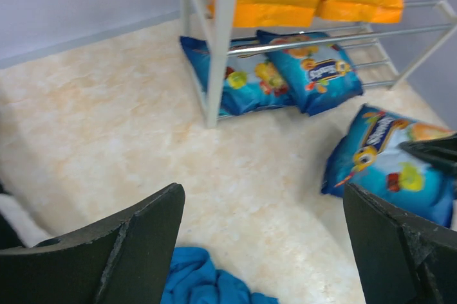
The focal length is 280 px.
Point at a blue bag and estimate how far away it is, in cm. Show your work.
Location: (369, 163)
Endpoints: (337, 146), (451, 178)
Size in the image = √((451 − 337)² + (178 − 146)²) = 118 px
Actual size ≈ 16.9 cm
Depth = focal length × actual size / size in the image = 280 × 16.9 / 118 = 40.1 cm
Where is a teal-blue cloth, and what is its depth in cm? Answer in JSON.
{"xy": [203, 287], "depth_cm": 36.6}
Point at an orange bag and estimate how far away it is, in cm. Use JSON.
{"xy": [257, 13], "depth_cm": 33.0}
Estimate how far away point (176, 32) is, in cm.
58.9
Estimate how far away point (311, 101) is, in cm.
49.8
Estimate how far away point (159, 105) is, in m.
0.512
